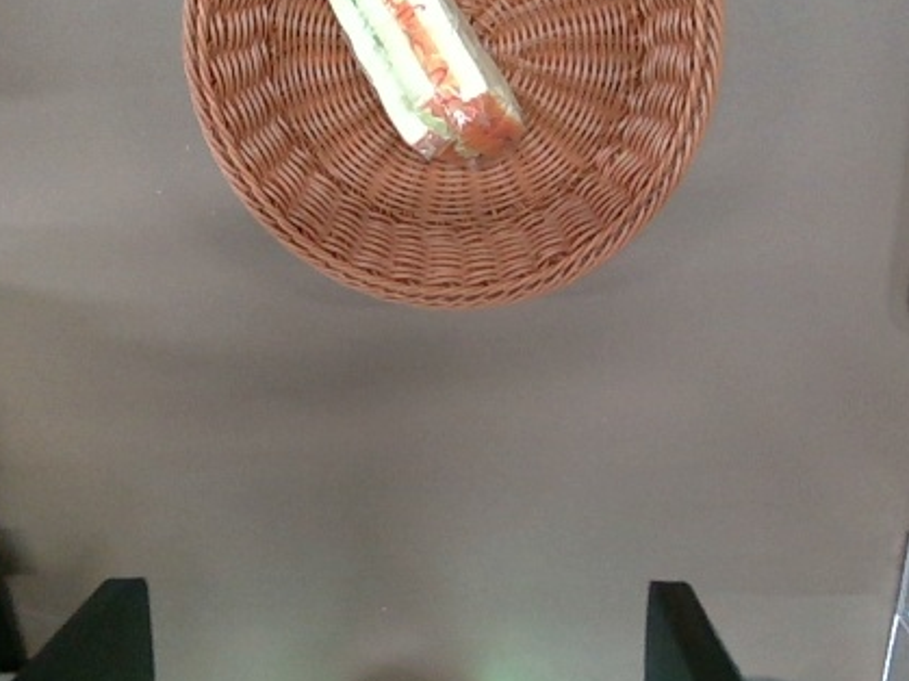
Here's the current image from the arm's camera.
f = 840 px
**Question:** If someone looks at this photo as it is, which side, right or left, should they search for the round reddish-brown wicker basket @ [602, 161]?
**Answer:** right

**Question:** Should a centred tool travel towards or away from the right side of the frame to grab the round reddish-brown wicker basket @ [602, 161]?
**Answer:** towards

